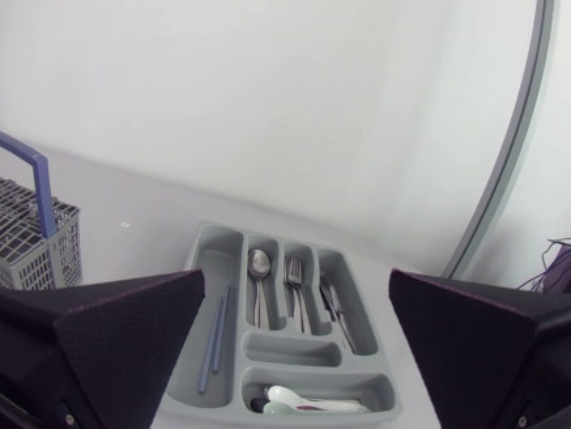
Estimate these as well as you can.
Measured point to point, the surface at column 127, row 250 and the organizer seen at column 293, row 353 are 13.0 inches apart.
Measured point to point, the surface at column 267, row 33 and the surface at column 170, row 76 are 10.8 inches apart.
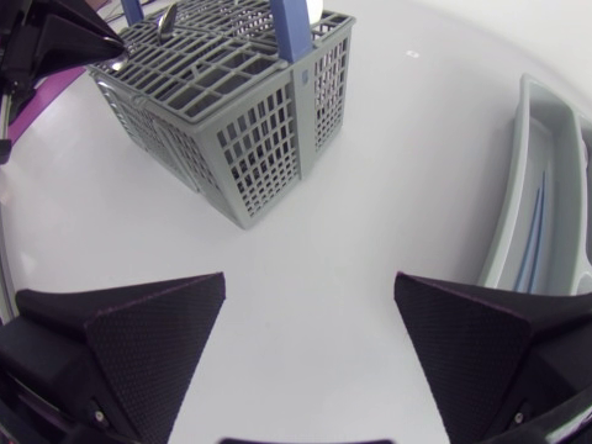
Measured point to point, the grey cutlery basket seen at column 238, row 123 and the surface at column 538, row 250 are 10.5 inches apart.
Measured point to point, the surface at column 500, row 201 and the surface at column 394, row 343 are 6.6 inches apart.
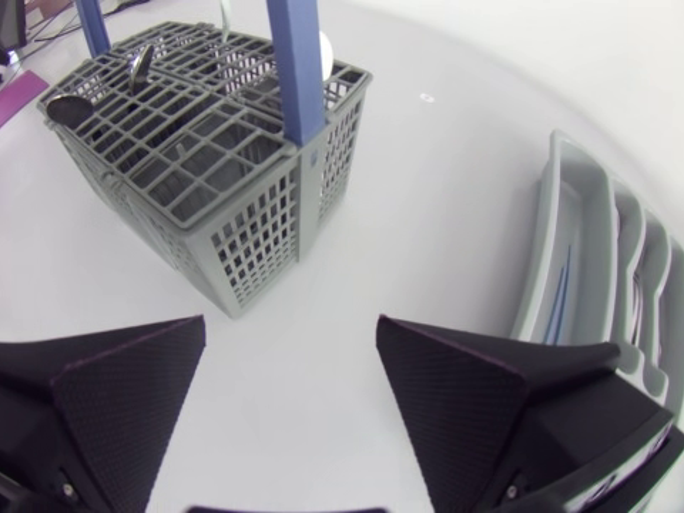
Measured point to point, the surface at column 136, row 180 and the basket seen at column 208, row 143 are 1.5 inches apart.
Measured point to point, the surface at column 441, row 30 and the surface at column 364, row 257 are 21.4 inches apart.
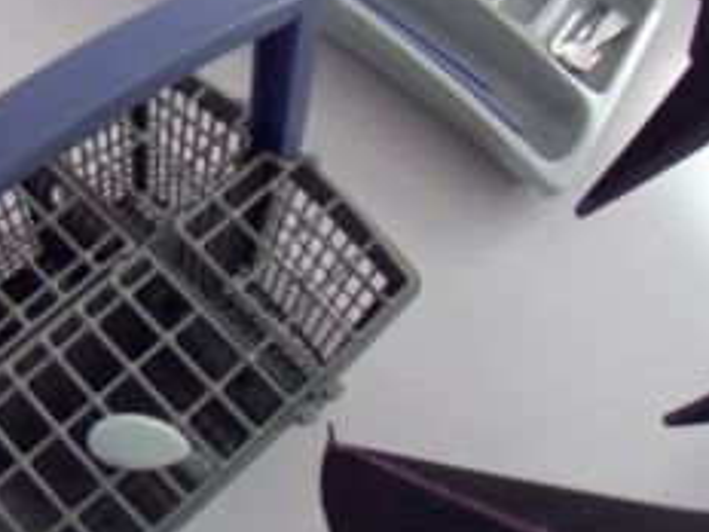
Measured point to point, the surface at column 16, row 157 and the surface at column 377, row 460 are 3.3 inches apart.
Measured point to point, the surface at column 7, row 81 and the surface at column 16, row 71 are 0.4 inches apart.
